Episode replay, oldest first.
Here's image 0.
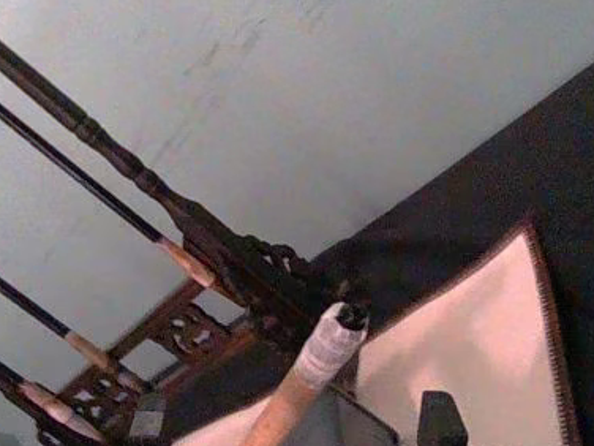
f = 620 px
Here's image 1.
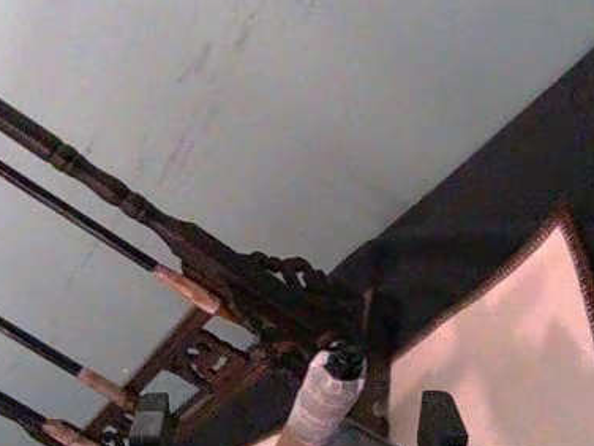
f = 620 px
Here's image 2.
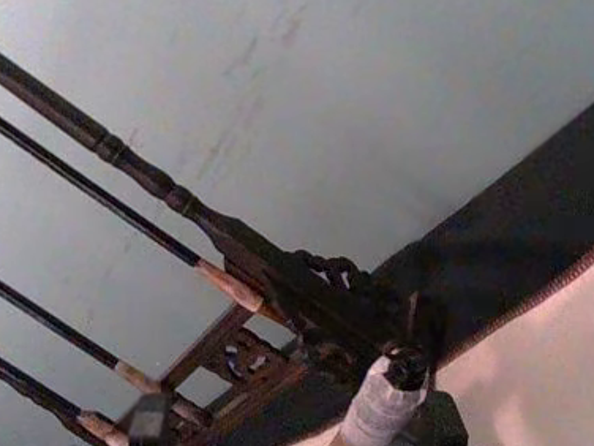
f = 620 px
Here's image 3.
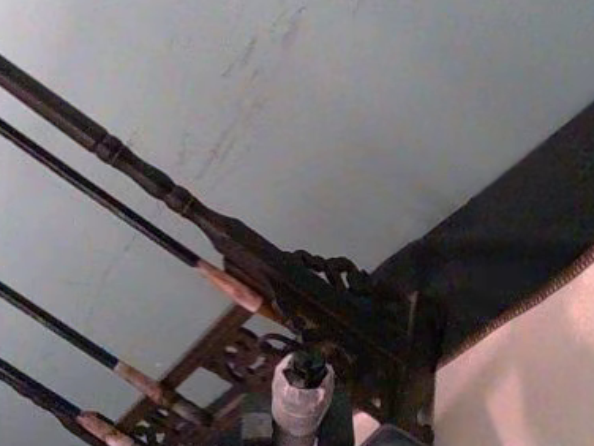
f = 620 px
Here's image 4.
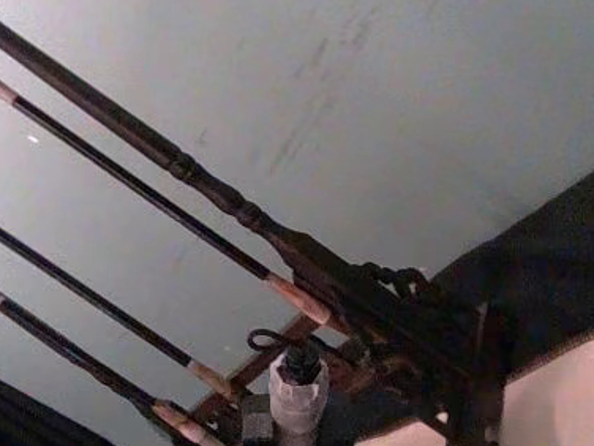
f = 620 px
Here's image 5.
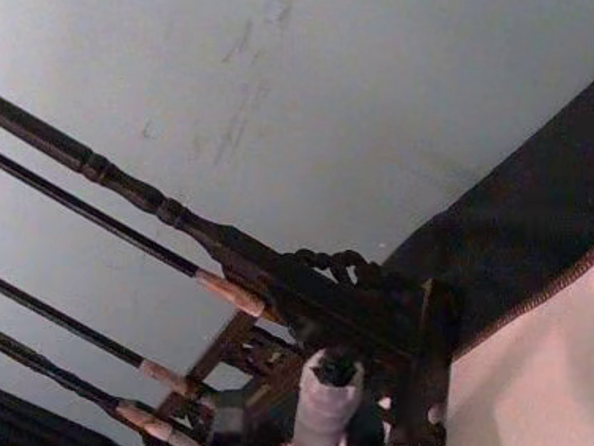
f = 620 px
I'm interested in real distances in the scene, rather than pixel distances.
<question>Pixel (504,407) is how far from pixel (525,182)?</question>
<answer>0.139 meters</answer>
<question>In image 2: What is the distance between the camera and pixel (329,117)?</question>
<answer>0.428 meters</answer>
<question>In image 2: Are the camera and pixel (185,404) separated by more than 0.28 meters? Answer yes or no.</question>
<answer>yes</answer>
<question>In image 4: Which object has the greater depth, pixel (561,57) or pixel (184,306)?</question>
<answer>pixel (184,306)</answer>
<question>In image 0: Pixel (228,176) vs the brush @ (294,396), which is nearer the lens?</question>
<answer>the brush @ (294,396)</answer>
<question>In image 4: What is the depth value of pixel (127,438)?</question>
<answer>1.069 meters</answer>
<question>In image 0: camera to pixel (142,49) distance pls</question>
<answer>0.456 meters</answer>
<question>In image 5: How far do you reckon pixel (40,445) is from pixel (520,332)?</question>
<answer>1.036 meters</answer>
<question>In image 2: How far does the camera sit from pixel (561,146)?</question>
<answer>0.365 meters</answer>
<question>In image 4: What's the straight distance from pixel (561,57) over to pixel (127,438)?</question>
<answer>0.962 meters</answer>
